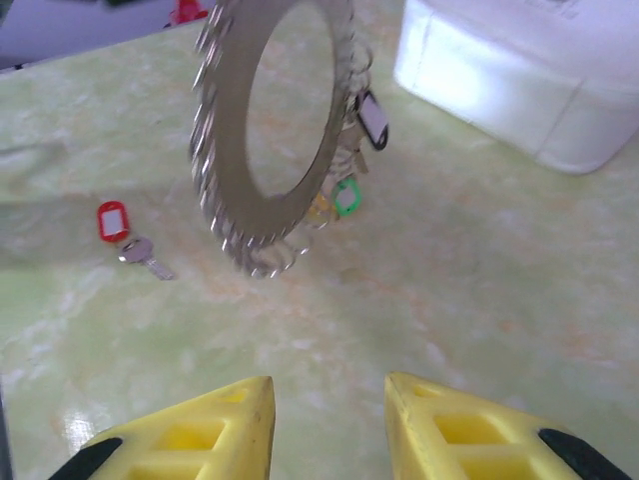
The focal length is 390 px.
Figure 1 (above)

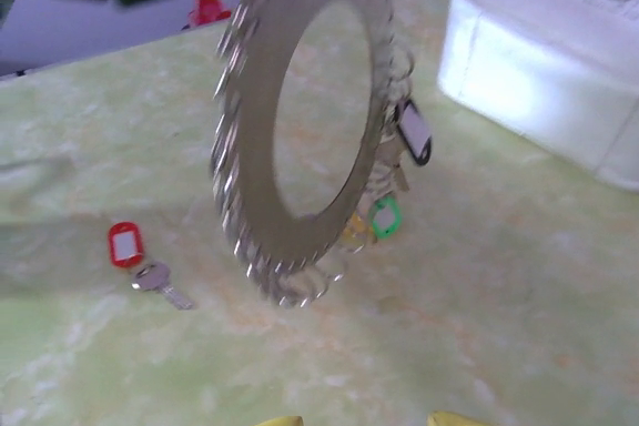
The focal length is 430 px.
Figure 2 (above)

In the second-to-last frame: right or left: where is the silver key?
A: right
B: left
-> B
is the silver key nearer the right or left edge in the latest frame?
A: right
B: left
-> B
